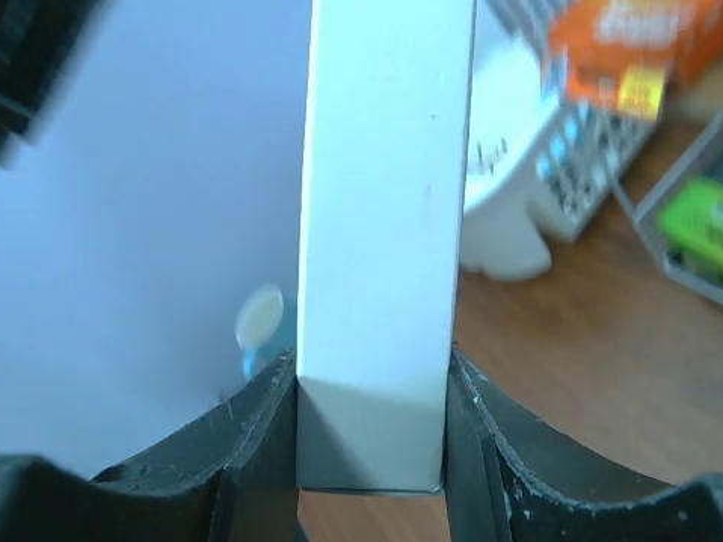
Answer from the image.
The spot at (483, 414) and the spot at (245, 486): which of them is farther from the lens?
spot at (483, 414)
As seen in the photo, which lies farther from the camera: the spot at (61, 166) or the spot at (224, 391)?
spot at (224, 391)
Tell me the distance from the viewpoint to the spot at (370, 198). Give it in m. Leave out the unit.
0.120
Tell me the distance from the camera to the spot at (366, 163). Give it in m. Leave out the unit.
0.119
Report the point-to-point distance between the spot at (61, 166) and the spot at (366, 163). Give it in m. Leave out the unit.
0.662
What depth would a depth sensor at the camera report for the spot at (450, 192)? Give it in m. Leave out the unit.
0.120
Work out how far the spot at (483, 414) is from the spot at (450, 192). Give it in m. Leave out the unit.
0.046
